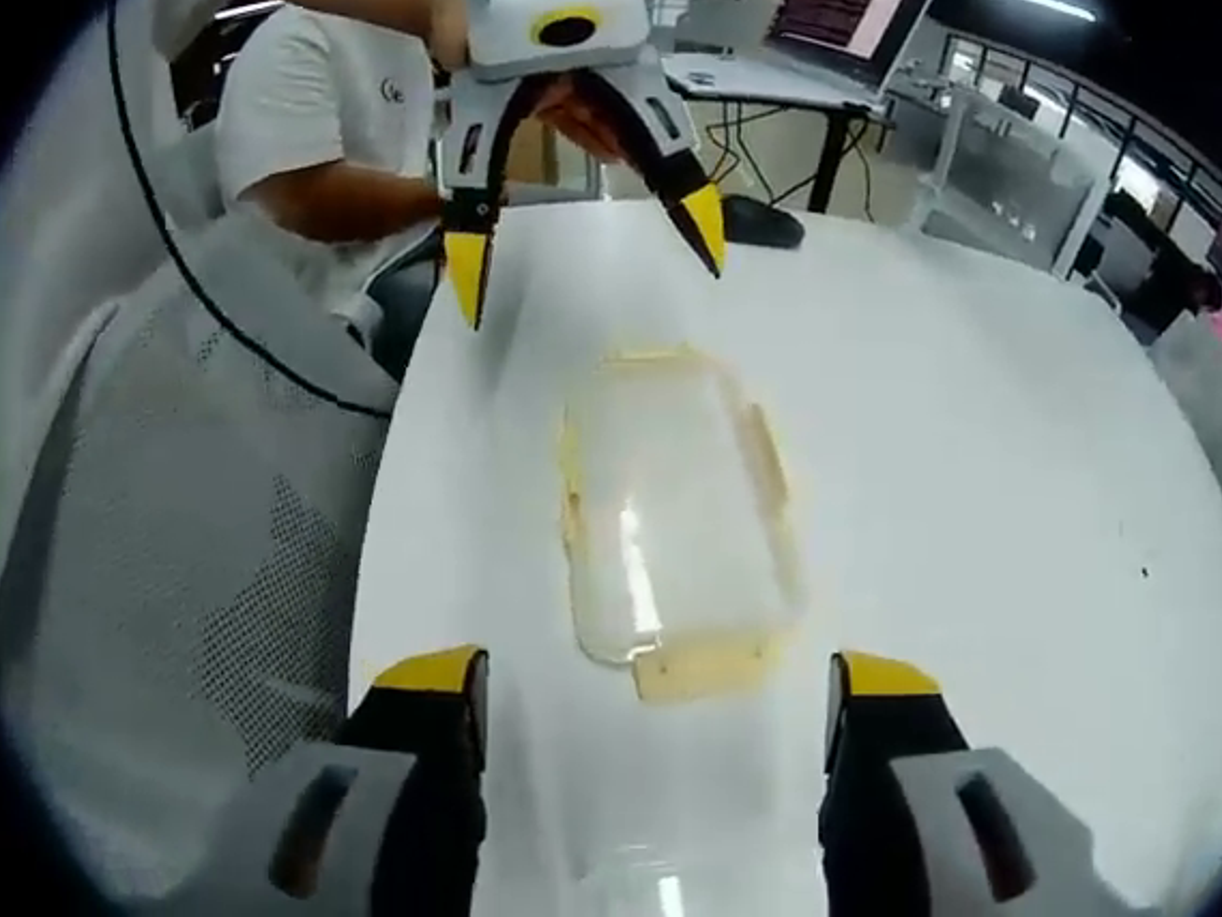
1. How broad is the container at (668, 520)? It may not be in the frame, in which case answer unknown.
~0.12 m
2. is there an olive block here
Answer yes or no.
No
